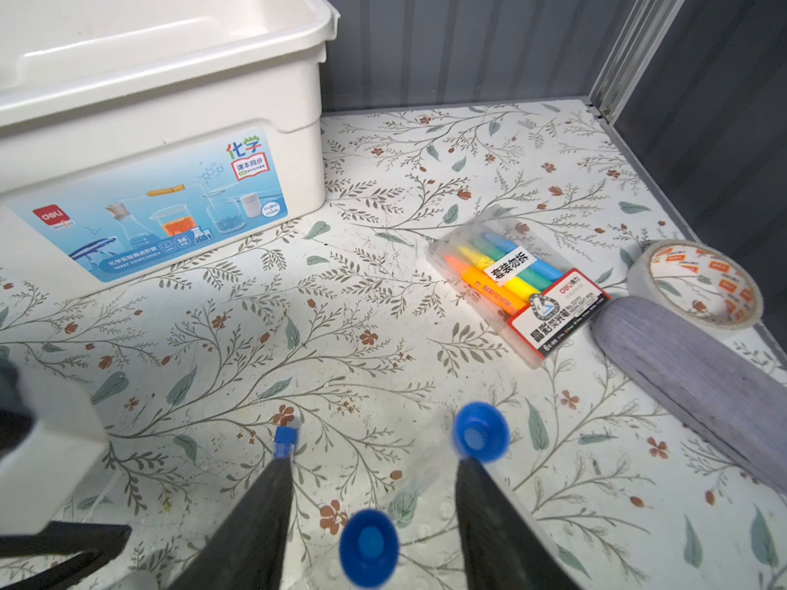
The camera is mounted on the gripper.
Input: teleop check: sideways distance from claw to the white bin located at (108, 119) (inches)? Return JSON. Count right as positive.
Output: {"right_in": -6.6}
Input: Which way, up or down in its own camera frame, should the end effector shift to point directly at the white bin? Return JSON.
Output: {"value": "up"}
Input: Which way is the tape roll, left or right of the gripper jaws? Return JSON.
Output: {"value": "right"}
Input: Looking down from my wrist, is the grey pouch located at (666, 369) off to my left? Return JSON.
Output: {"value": false}
